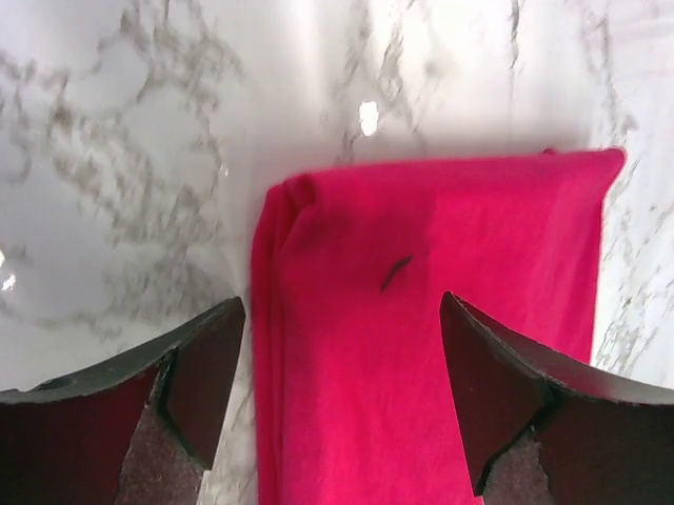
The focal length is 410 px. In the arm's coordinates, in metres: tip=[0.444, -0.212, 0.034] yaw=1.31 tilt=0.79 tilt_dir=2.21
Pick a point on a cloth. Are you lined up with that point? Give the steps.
Cloth: pixel (361, 247)
Spot straight below the gripper: (329, 299)
Offset right in the picture ≈ 0.013 m
Offset up in the picture ≈ 0.019 m
Picture right, in the arm's axes = (cos(yaw), sin(yaw)) = (cos(1.31), sin(1.31)) = (0.258, 0.966)
Picture up, in the arm's axes = (-sin(yaw), cos(yaw)) = (-0.966, 0.258)
Move = offset right · picture right + offset up · picture up = 0.013 · (0.258, 0.966) + 0.019 · (-0.966, 0.258) = (-0.015, 0.017) m
Goal = tip + move = (0.444, -0.212) + (-0.015, 0.017) = (0.429, -0.195) m
Length of the move = √((-0.015)² + 0.017²) = 0.023 m
Lined up (within 0.02 m)? 0.023 ≥ 0.02, so no
